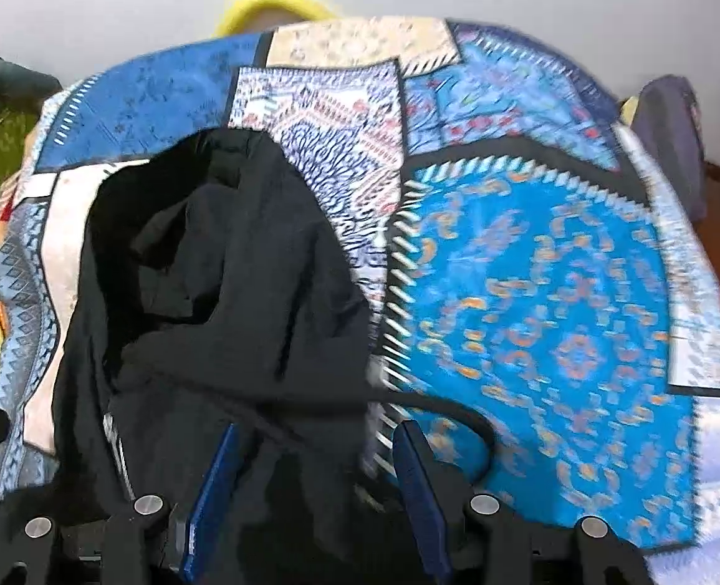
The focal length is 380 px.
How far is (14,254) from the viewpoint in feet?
0.884

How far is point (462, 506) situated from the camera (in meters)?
0.072

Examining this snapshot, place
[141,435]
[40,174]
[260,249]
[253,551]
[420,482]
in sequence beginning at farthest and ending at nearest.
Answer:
1. [40,174]
2. [260,249]
3. [141,435]
4. [253,551]
5. [420,482]

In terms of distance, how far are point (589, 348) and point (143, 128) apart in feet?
1.357

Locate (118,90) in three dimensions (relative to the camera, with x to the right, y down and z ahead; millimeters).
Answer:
(-249, -232, 316)

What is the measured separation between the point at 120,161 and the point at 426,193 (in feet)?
0.891

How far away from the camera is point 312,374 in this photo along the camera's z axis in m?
0.161

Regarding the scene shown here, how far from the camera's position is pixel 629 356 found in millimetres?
217

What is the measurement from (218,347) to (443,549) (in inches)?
5.12

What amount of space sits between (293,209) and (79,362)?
18.1 centimetres

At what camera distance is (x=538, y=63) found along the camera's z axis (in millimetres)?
328

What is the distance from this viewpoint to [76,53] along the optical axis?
867 millimetres

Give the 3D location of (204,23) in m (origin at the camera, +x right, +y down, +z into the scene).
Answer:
(-0.424, -0.831, 0.880)

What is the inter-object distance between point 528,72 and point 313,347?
0.344 metres

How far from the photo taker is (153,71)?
0.329 metres

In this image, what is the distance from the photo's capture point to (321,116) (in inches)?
12.85

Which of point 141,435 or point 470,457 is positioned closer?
point 141,435

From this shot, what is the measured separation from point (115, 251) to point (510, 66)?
38.3 cm

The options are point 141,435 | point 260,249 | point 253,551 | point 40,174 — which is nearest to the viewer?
point 253,551

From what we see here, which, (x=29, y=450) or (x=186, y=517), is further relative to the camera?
(x=29, y=450)

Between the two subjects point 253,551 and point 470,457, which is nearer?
point 253,551

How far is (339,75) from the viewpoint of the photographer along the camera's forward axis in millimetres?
349

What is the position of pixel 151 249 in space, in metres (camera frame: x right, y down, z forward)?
(-0.154, -0.036, 0.257)
